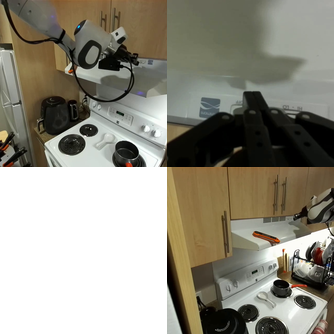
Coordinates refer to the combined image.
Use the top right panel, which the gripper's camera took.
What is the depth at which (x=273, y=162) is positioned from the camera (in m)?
0.077

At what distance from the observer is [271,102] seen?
0.202m

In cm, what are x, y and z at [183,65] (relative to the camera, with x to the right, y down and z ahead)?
(-7.5, -2.1, 20.6)

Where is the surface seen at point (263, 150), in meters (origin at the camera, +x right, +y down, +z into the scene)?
(0.005, 0.029, 0.085)

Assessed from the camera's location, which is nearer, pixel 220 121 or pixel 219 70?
pixel 220 121

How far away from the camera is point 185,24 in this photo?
15.4 cm

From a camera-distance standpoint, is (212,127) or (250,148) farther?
(212,127)

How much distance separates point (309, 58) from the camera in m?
0.176

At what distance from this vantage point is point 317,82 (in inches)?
7.87

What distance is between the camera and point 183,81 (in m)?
0.217

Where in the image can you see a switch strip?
(314, 110)

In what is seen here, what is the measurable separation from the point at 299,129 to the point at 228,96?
114 mm

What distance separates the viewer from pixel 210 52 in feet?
0.597

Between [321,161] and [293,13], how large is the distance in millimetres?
98

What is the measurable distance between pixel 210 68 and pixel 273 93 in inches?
2.85

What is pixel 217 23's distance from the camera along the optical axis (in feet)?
0.494

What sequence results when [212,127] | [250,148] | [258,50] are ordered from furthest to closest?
[258,50], [212,127], [250,148]

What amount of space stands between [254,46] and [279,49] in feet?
0.070
